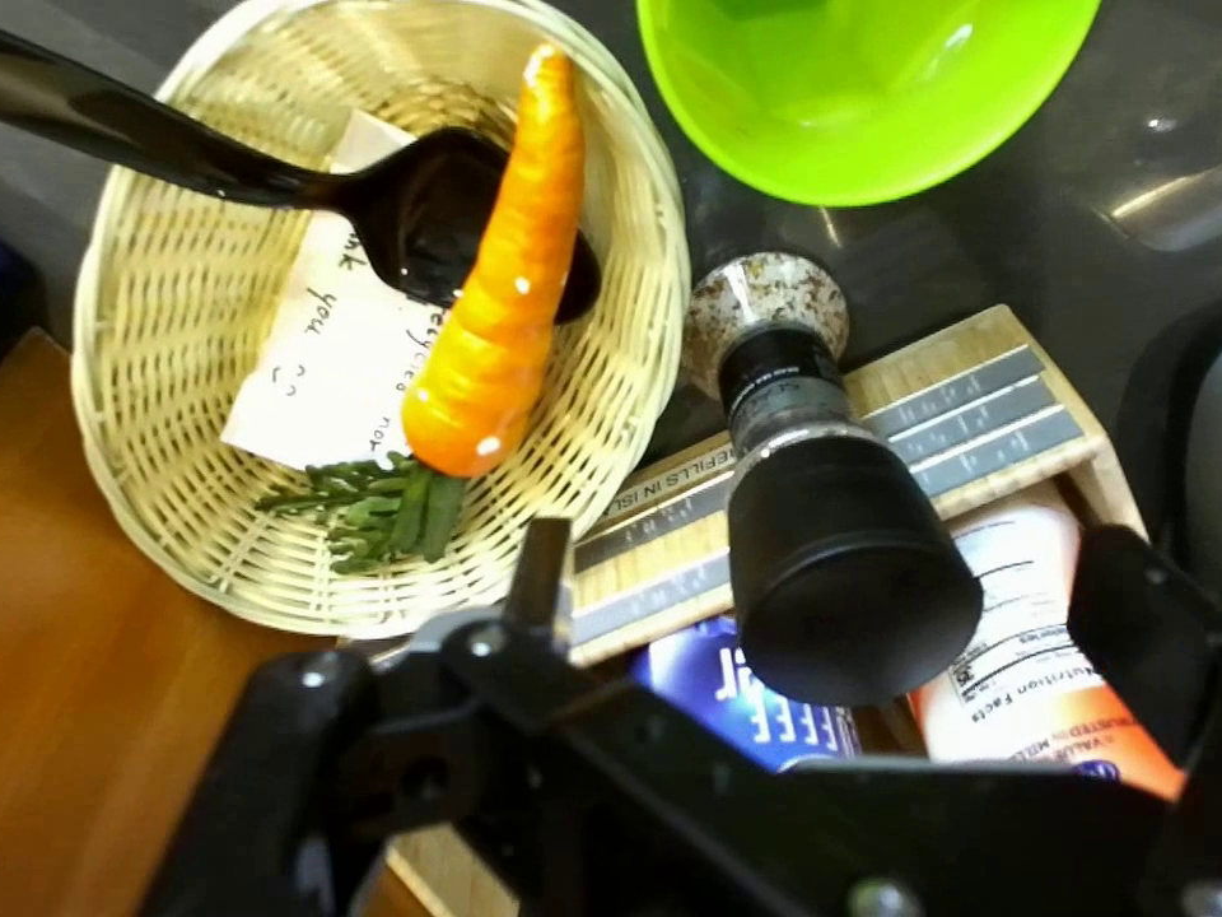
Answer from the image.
Edge to edge, how wide is the black cap at pixel <844, 573> in cm?
5.4
The wicker basket at pixel <157, 471> from the orange carrot at pixel <497, 320>, distance in cm?
13.8
Estimate how far the handwritten note at pixel <312, 371> lies from the black spoon at pixel <208, 153> in the physical scene. (Unit: cm)
10.1
